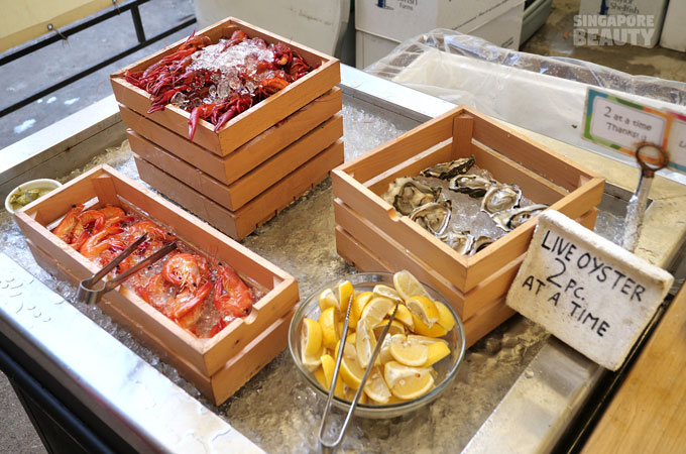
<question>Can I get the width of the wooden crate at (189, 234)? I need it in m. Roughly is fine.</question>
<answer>0.2 m</answer>
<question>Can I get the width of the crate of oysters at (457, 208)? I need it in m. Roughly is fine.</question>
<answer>0.4 m</answer>
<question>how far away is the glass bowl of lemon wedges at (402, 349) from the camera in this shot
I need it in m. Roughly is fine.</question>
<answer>1.3 m</answer>
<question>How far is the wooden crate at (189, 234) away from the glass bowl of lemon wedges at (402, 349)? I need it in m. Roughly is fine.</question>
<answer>0.4 m</answer>
